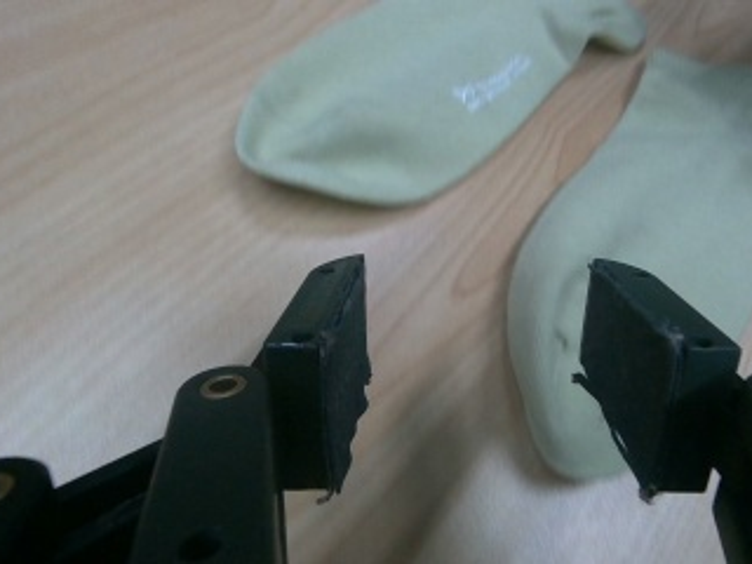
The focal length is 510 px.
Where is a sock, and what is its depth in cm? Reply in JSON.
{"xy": [715, 175], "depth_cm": 18.3}
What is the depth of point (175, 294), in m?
0.14
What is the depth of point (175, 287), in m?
0.14
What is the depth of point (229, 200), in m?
0.15
